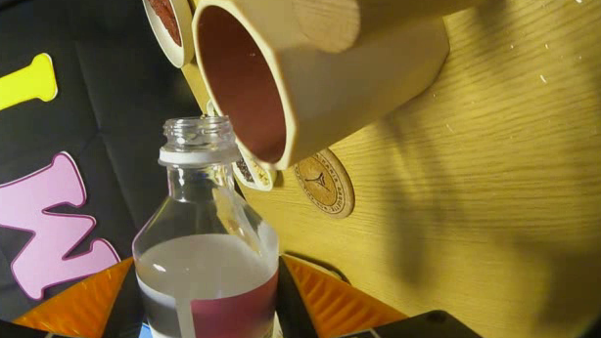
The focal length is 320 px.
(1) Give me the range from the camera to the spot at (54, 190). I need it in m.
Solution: approximately 0.586 metres
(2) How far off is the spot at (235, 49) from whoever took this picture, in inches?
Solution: approximately 5.0 inches
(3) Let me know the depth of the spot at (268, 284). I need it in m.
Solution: approximately 0.117 metres
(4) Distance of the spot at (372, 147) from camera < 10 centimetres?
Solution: no
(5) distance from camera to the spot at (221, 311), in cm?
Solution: approximately 10.5 centimetres
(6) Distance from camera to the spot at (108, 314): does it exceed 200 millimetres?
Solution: no
